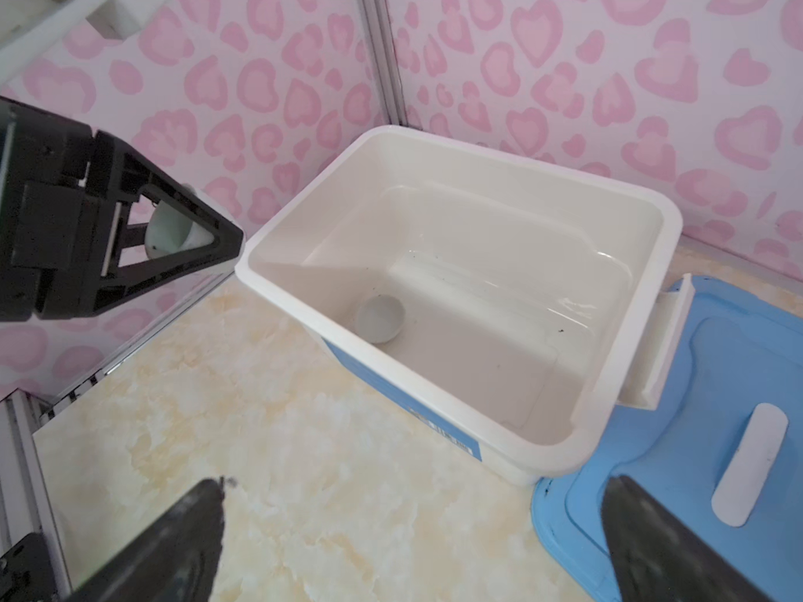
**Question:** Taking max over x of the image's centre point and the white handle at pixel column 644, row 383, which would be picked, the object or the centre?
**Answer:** the object

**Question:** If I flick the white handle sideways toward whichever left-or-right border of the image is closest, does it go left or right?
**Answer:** right

